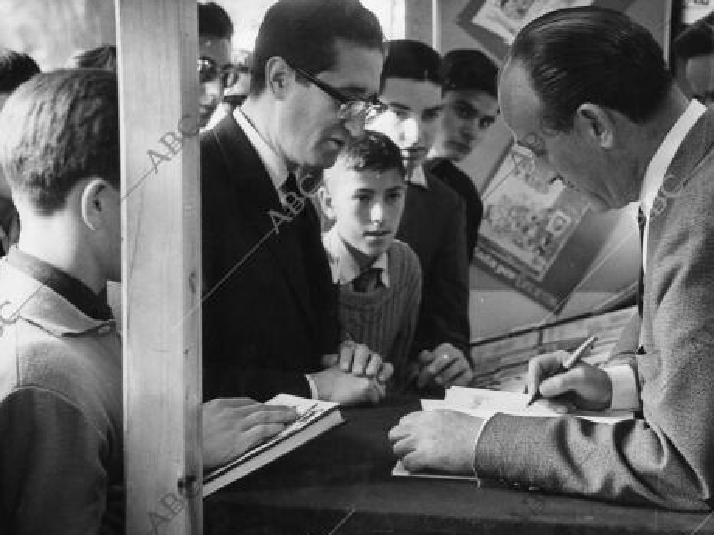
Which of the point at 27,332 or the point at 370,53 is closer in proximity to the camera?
the point at 27,332

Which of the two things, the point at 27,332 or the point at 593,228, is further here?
the point at 593,228

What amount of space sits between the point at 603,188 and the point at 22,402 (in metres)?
0.96

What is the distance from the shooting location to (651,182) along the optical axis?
1552mm

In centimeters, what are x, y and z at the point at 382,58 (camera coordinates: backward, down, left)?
(-221, -46, -6)

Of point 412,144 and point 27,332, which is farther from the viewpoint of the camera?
point 412,144

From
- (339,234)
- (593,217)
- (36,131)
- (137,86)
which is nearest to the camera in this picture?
(137,86)

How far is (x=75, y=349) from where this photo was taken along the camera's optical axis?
4.66ft

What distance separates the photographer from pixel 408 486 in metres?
1.46

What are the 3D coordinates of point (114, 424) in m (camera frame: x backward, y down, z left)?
(-1.43, 0.22, 0.34)

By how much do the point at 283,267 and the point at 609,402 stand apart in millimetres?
679

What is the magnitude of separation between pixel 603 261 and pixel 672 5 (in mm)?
1056

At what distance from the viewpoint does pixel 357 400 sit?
201cm

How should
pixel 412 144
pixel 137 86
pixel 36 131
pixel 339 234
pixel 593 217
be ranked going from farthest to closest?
1. pixel 593 217
2. pixel 412 144
3. pixel 339 234
4. pixel 36 131
5. pixel 137 86

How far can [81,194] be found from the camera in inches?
57.5

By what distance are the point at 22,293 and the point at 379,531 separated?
59cm

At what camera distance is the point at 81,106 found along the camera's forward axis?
1464mm

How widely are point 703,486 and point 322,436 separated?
2.16ft

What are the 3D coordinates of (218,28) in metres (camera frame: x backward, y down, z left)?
(-3.22, -0.75, 0.44)

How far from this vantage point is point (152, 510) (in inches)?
52.8

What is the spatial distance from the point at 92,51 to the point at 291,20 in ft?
2.68

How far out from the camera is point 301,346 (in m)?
2.10

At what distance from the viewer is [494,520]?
4.35 feet
